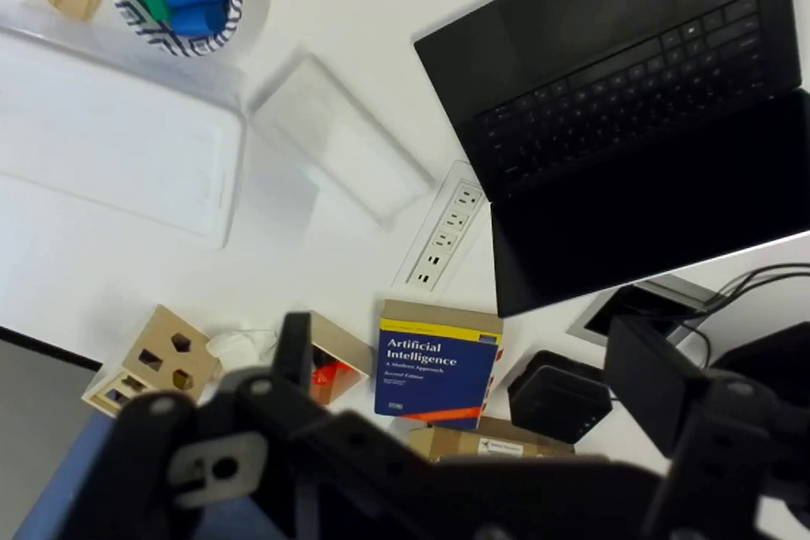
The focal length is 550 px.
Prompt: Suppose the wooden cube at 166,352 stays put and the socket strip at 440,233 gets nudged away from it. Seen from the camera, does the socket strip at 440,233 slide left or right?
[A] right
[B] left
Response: A

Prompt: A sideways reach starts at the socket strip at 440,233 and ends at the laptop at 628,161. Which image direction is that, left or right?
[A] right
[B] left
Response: A

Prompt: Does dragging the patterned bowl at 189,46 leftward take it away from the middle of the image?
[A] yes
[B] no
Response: A

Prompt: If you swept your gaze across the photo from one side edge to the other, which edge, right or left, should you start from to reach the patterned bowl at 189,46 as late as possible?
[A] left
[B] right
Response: B

